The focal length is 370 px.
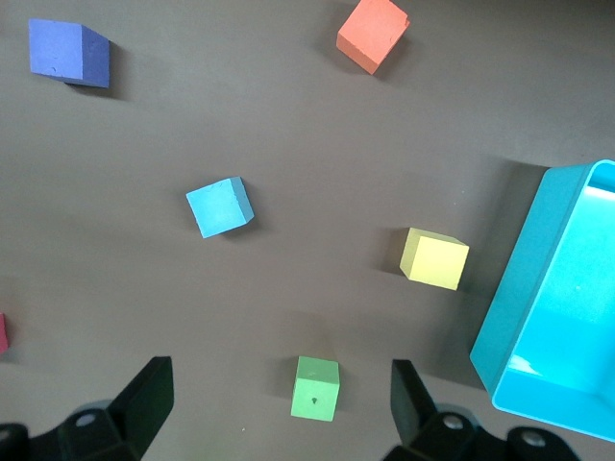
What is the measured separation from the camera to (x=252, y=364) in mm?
568

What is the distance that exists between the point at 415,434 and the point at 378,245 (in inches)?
16.72

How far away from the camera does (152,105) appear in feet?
1.63

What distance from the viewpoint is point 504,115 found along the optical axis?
0.49m

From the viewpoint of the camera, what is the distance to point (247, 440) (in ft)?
1.95

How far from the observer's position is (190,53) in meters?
0.48

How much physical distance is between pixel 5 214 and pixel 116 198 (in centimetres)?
17.0

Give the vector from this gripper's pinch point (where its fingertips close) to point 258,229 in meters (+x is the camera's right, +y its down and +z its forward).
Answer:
(-0.062, -0.064, 0.363)

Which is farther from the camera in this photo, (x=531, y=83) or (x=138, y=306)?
(x=138, y=306)

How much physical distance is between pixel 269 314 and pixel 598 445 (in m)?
0.55

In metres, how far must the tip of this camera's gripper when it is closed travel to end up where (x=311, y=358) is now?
0.42

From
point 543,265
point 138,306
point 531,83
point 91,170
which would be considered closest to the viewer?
point 543,265

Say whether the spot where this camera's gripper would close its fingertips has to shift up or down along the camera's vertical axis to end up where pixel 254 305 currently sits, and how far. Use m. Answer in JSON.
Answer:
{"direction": "down", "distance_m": 0.049}

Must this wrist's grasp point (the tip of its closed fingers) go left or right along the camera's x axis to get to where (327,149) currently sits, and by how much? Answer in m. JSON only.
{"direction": "right", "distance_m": 0.034}

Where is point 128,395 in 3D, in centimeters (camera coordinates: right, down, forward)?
(-5.9, 5.3, 12.0)

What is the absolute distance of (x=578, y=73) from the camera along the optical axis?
0.47 m

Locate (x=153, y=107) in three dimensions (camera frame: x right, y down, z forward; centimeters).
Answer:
(-21.1, -16.8, 49.8)

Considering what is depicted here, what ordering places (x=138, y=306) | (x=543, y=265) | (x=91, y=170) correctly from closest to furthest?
(x=543, y=265) → (x=91, y=170) → (x=138, y=306)

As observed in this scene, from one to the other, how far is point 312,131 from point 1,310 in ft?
1.78

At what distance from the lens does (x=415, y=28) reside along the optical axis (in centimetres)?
46.9

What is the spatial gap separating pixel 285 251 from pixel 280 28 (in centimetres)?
29.4

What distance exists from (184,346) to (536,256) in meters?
0.50

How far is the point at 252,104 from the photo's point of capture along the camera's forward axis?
1.618 ft

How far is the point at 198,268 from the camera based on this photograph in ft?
1.77

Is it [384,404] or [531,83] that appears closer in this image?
[531,83]

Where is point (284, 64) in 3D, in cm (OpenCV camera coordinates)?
(-3.3, -21.8, 48.2)
